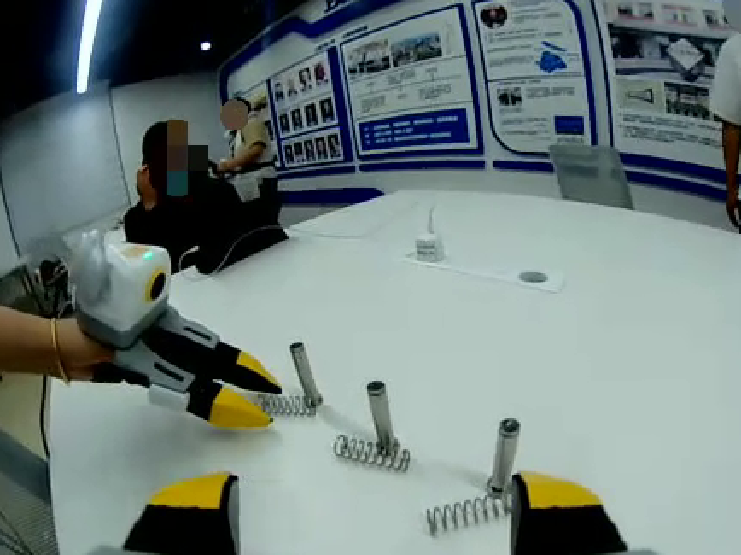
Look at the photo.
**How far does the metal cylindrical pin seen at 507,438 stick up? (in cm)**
It stands 5.7 cm high.

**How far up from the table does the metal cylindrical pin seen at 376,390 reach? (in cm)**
I'd say 5.6 cm.

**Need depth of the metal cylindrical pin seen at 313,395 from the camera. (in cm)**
Roughly 29.0 cm from the viewpoint.

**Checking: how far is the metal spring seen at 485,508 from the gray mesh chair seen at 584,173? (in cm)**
Roughly 140.4 cm.

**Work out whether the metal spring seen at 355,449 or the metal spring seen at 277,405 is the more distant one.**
The farther one is the metal spring seen at 277,405.

